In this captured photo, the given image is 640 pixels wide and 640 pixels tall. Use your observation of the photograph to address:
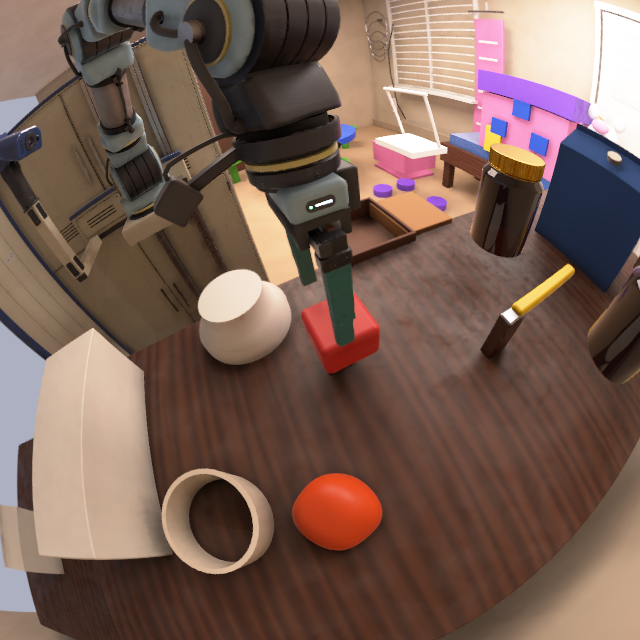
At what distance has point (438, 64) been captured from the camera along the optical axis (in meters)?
2.122

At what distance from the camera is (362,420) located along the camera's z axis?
1.006 feet

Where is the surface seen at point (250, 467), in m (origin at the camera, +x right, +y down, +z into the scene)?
(-0.083, 0.177, 0.288)

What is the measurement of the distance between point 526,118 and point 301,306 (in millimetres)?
2050

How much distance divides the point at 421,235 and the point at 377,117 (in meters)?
4.926

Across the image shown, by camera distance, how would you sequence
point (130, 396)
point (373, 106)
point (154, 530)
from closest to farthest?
point (154, 530), point (130, 396), point (373, 106)

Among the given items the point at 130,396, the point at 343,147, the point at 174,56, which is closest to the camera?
the point at 130,396

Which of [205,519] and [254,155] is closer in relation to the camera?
[254,155]

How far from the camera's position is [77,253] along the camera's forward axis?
2.168 feet

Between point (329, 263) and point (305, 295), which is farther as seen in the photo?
point (305, 295)

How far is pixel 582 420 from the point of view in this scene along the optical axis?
233 mm

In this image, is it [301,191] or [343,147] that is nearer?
[301,191]

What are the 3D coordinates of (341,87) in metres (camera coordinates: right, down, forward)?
(0.352, -3.803, 3.334)

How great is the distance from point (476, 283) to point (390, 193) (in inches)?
85.05

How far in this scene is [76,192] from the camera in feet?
1.746

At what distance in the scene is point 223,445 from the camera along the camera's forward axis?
0.309 m

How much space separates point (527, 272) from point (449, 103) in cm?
357.1

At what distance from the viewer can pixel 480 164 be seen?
1.711 m

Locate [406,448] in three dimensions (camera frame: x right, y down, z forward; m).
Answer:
(0.098, 0.146, 0.277)

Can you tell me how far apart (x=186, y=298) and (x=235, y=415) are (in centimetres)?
83.1

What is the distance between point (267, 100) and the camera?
10.3cm

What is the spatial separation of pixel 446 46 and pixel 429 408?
3.933m

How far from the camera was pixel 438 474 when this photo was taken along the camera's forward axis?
25.1cm
